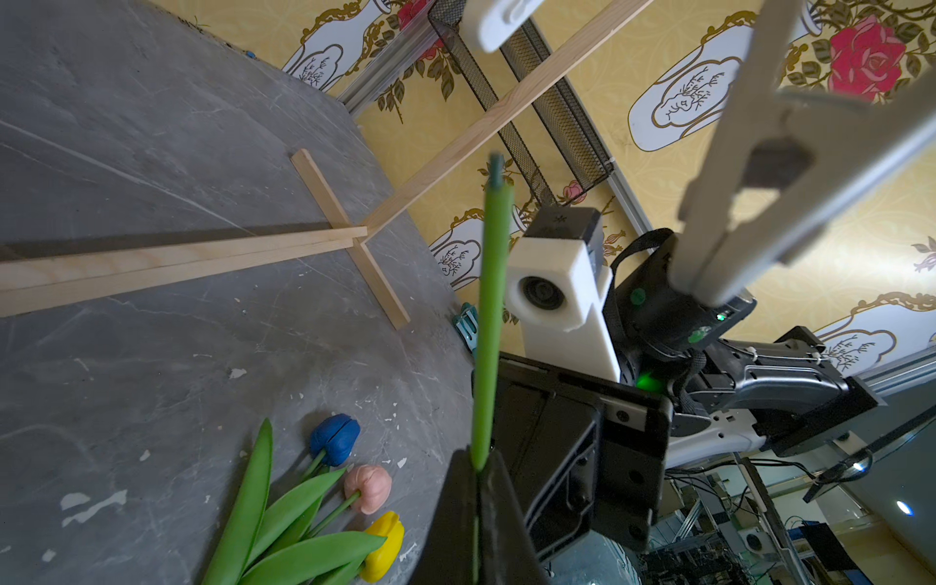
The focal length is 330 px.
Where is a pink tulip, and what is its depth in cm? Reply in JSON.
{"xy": [368, 480], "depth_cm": 28.5}
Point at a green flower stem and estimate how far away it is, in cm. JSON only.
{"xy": [342, 506], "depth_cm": 27.6}
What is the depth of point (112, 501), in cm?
17.7
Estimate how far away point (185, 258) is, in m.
0.227
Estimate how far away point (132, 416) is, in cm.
19.9
